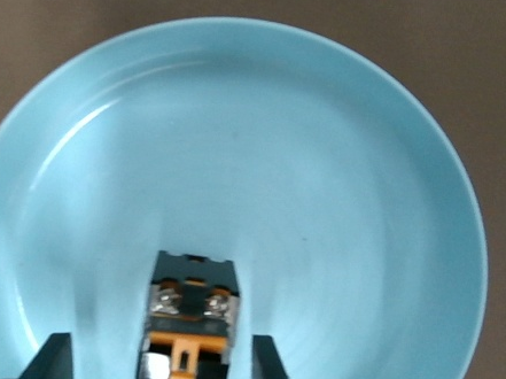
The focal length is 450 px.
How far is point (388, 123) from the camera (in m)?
0.148
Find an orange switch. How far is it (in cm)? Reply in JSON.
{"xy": [185, 339], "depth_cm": 13.9}
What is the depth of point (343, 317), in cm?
16.9
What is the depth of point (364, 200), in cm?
16.0
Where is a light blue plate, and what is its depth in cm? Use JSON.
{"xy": [277, 149], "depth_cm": 15.7}
